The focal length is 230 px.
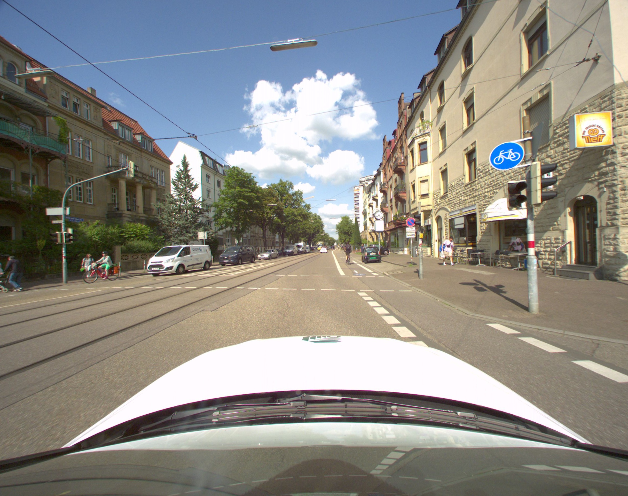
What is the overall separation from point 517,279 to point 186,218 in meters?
28.8

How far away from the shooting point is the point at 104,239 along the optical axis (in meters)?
18.0

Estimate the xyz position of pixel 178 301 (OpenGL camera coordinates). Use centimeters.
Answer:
(-405, -157, -682)

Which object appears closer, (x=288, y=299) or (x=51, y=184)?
(x=288, y=299)

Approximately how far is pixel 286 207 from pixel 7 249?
36674 millimetres

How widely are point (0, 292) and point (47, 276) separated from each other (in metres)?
3.91

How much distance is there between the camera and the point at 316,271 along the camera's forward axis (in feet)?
48.3

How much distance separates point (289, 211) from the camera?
4918cm

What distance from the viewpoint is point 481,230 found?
13.9 m

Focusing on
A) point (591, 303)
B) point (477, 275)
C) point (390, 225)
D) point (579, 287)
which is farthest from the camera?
point (390, 225)

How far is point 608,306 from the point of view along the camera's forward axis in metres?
4.94

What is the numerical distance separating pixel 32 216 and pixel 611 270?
33.2m

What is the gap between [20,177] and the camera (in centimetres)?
1753

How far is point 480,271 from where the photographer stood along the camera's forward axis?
10.6 metres

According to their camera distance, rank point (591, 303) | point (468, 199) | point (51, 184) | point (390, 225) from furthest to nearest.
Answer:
point (390, 225), point (51, 184), point (468, 199), point (591, 303)

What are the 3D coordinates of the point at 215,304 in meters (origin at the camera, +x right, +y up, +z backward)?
(-2.72, -1.51, -6.19)

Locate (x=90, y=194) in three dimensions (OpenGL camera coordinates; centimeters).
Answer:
(-2191, 495, -2256)

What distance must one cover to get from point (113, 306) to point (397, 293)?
811 centimetres

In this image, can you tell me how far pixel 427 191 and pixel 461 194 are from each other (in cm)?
545

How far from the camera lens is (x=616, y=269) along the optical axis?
714 centimetres

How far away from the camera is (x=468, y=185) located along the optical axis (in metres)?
15.2

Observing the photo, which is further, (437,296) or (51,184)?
(51,184)

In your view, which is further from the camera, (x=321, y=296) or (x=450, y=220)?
(x=450, y=220)
